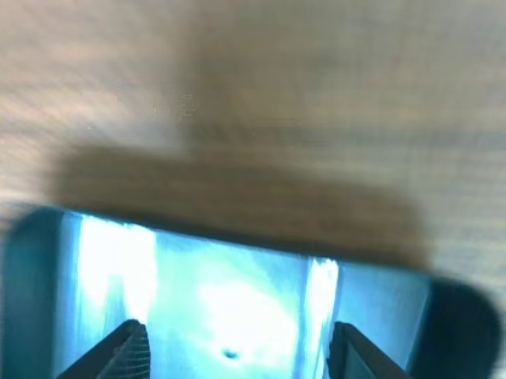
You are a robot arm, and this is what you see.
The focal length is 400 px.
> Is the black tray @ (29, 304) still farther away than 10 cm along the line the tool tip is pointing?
No
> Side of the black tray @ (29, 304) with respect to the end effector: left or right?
Left
